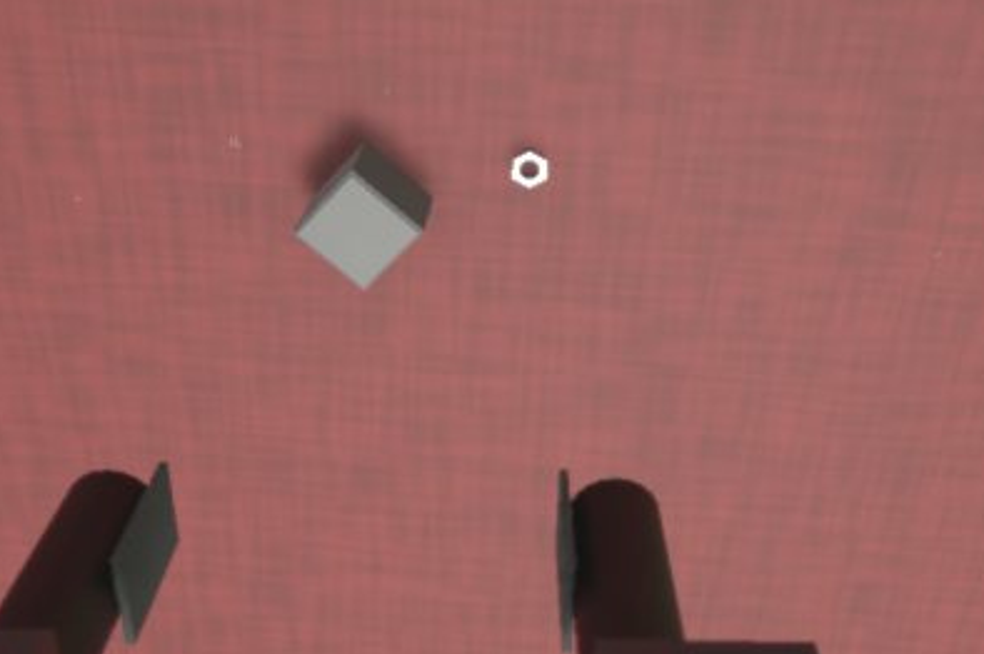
> From the wrist camera view, how far is the block from the fingertips?
About 17.7 cm
> Estimate how much forward motion is left before the fingertips draw even with the nut.
About 19.3 cm
> up or down in the cam view to aim at the spot at (423,557)
Down
> Which is nearer to the fingers' tips: the spot at (747,128) or the spot at (907,485)?
The spot at (747,128)
> How far forward of the tool tip is the spot at (423,557), along the tool axis?
About 20.1 cm
> Should you shift left or right to be lined up with the nut?
Right
